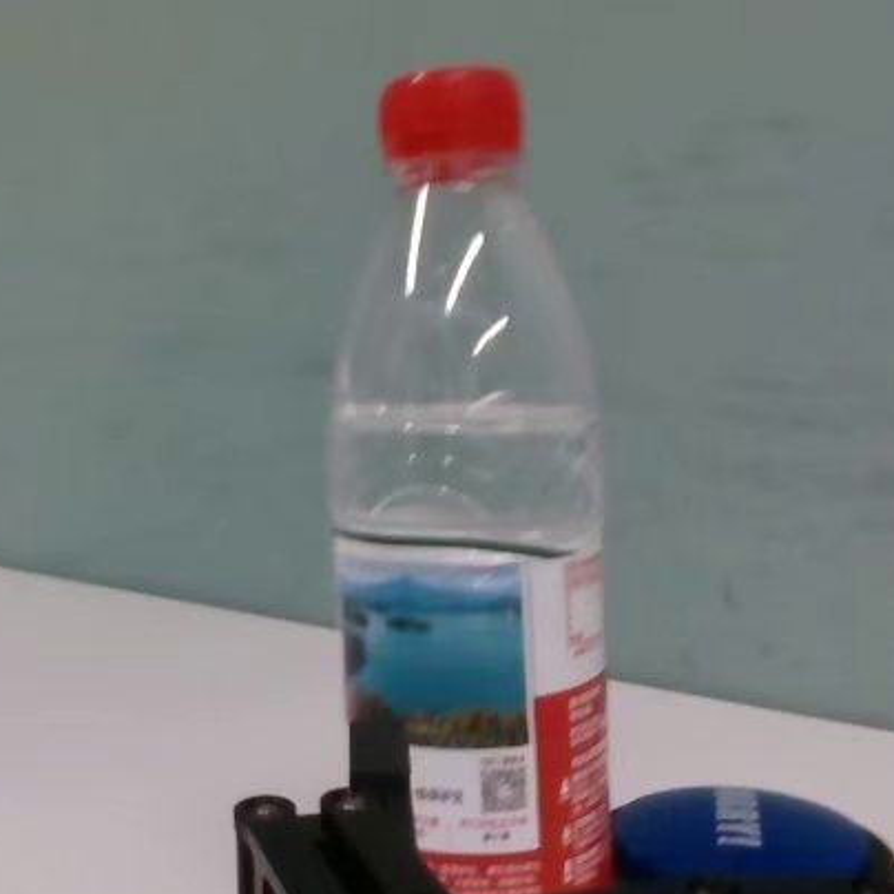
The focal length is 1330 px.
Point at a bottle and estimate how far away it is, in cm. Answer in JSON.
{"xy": [465, 425], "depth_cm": 28.4}
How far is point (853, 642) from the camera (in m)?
0.549
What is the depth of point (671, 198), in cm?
56.8
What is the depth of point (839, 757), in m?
0.514
